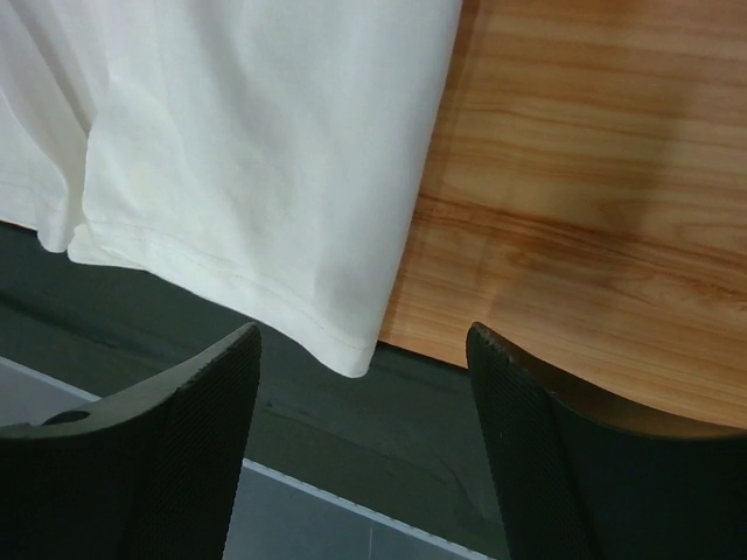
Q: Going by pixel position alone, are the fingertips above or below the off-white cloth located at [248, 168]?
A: below
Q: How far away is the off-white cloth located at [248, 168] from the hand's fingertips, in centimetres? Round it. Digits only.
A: 7
